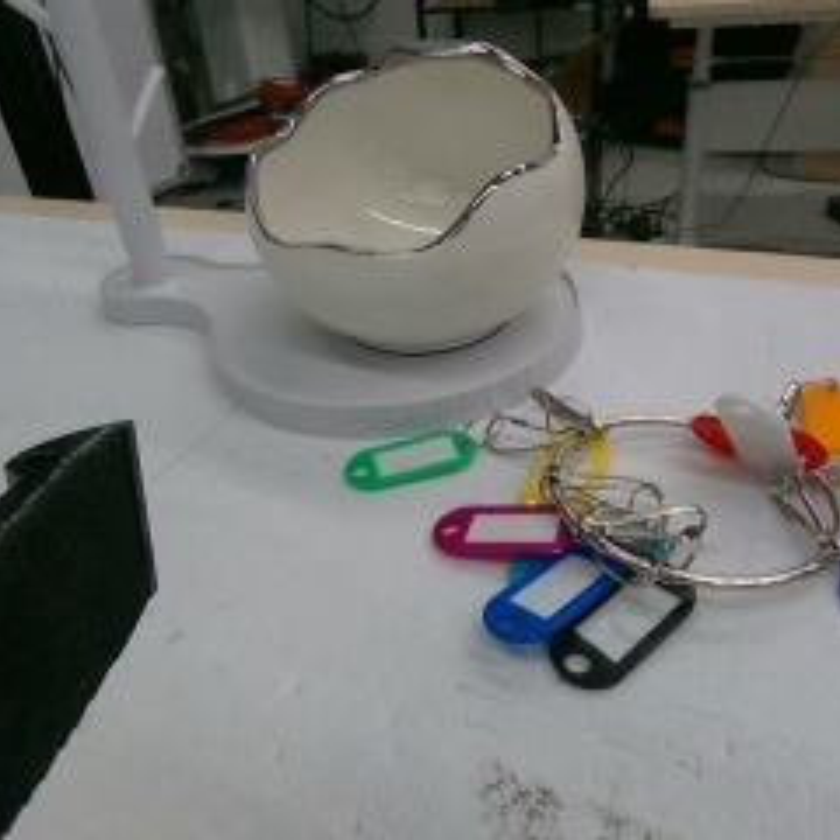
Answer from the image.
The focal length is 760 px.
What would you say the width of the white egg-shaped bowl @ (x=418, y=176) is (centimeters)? 12.4 cm
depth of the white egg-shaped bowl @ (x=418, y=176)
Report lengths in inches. 13.7 in
